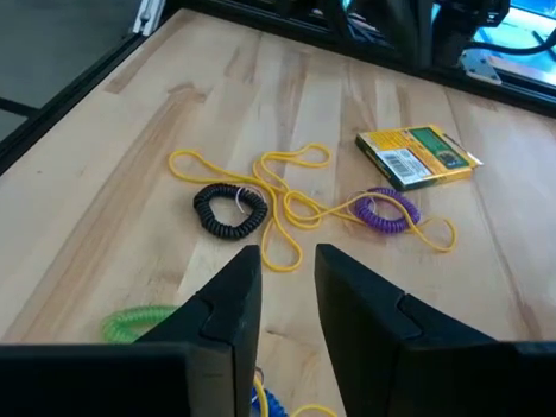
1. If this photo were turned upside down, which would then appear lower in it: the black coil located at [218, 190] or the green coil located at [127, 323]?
the black coil
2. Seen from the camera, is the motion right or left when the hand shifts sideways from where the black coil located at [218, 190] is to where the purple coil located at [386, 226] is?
right
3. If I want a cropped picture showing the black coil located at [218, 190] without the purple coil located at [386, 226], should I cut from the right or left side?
right
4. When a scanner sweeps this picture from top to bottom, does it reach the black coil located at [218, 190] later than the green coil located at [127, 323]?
no
